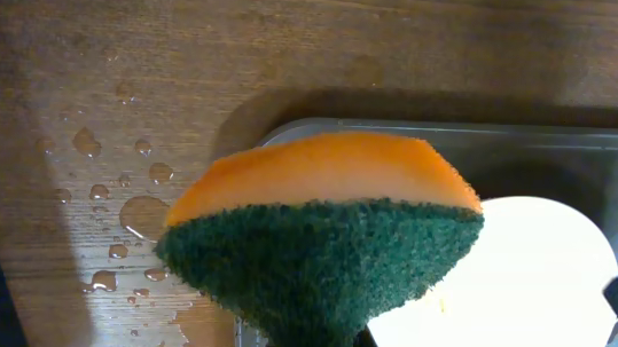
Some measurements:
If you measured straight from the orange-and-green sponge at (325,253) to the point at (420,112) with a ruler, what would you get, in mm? ~182 mm.
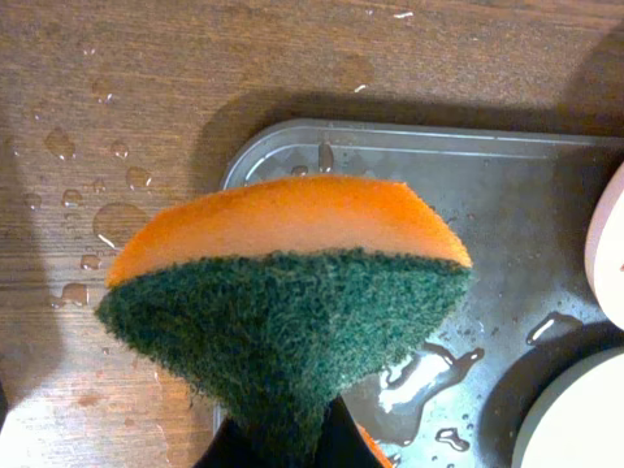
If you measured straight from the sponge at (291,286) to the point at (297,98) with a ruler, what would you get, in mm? ~188 mm.
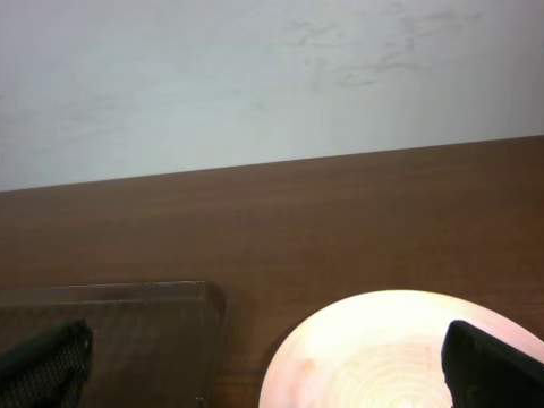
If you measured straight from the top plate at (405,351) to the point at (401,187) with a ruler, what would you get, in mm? ~267 mm.
